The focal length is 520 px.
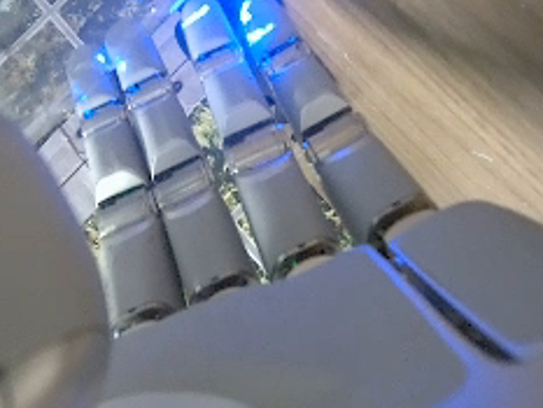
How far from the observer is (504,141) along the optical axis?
162 mm

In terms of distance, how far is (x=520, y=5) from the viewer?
11.4cm

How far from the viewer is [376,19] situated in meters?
0.170

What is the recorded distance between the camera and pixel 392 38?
0.562ft

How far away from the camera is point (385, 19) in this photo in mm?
165

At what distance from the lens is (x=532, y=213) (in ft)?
0.593

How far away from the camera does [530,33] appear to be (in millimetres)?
119

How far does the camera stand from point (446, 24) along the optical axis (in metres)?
0.141
